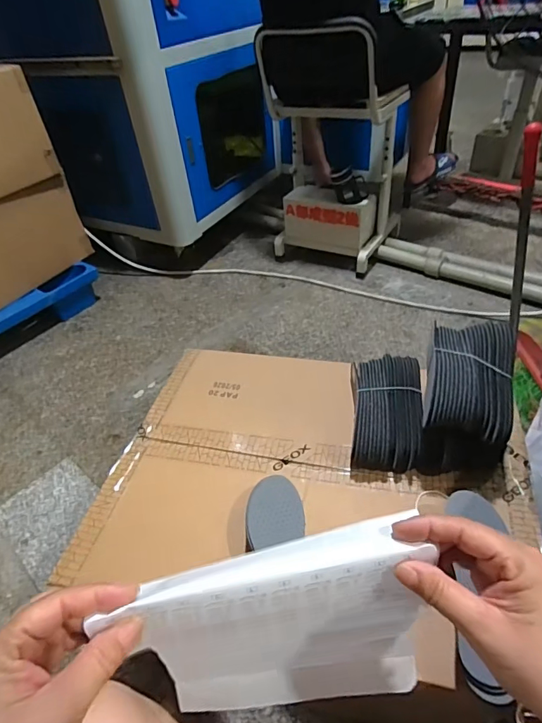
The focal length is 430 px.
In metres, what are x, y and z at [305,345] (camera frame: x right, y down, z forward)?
(0.115, -0.054, 1.434)

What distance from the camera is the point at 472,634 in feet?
0.790

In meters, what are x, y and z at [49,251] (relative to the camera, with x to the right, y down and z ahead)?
(-0.820, -0.407, 1.600)

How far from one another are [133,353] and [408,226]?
1.419 m

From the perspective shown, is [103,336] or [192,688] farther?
[103,336]

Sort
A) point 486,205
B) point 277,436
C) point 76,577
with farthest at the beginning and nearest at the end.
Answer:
1. point 486,205
2. point 277,436
3. point 76,577

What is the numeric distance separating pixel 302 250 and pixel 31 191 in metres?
1.030

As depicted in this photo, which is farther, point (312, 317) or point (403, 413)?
point (312, 317)

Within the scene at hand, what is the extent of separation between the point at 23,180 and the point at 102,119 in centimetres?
33.5

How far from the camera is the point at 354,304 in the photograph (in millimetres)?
1594

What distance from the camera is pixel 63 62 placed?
1.356 meters

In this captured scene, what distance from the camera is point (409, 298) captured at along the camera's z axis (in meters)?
1.606

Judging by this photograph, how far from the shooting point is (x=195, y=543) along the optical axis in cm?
58.4

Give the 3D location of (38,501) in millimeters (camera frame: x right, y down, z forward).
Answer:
(-573, 344, 1062)

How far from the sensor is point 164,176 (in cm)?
159.0

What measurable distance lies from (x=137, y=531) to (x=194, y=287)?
1333mm

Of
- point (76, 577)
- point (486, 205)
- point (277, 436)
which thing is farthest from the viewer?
point (486, 205)

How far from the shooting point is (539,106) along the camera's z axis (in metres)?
2.264

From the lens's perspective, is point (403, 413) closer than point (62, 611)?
No

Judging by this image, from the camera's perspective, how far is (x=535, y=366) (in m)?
1.037

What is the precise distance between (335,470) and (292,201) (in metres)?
1.351

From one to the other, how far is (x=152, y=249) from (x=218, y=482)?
55.42 inches

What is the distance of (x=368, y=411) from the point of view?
636 mm
